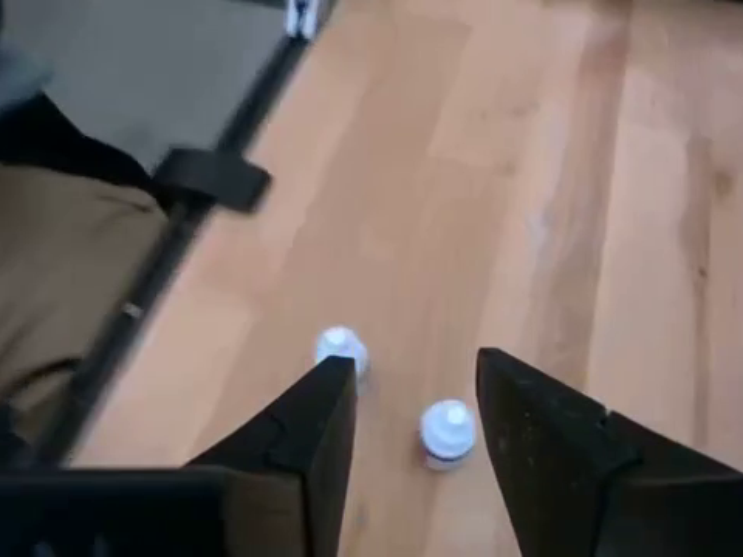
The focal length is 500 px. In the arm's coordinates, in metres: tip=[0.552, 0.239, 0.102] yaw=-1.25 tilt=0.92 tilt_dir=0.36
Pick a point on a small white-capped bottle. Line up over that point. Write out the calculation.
Small white-capped bottle: pixel (338, 342)
Going straight down, the gripper lands at: (412, 462)
Offset right in the image ~ -0.023 m
Offset up in the image ~ 0.028 m
Image right, in the arm's axes = (cos(yaw), sin(yaw)) = (cos(-1.25), sin(-1.25)) = (0.315, -0.949)
Image up, in the arm's axes = (-sin(yaw), cos(yaw)) = (0.949, 0.315)
Move = offset right * image right + offset up * image up = -0.023 * (0.315, -0.949) + 0.028 * (0.949, 0.315) = (0.019, 0.031) m
Goal = tip + move = (0.552, 0.239) + (0.019, 0.031) = (0.571, 0.270) m
Length of the move = sqrt(0.019**2 + 0.031**2) = 0.036 m
Lined up before the move (within 0.02 m)? 0.036 >= 0.02, so no
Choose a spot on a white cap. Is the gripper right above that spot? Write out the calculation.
White cap: pixel (448, 427)
Going straight down, the gripper lands at: (412, 462)
Offset right in the image ~ 0.011 m
Offset up in the image ~ 0.001 m
Image right, in the arm's axes = (cos(yaw), sin(yaw)) = (cos(-1.25), sin(-1.25)) = (0.315, -0.949)
Image up, in the arm's axes = (-sin(yaw), cos(yaw)) = (0.949, 0.315)
Move = offset right * image right + offset up * image up = 0.011 * (0.315, -0.949) + 0.001 * (0.949, 0.315) = (0.004, -0.010) m
Goal = tip + move = (0.552, 0.239) + (0.004, -0.010) = (0.556, 0.229) m
Length of the move = sqrt(0.004**2 + (-0.010)**2) = 0.011 m
Lined up (within 0.02 m)? 0.011 < 0.02, so yes
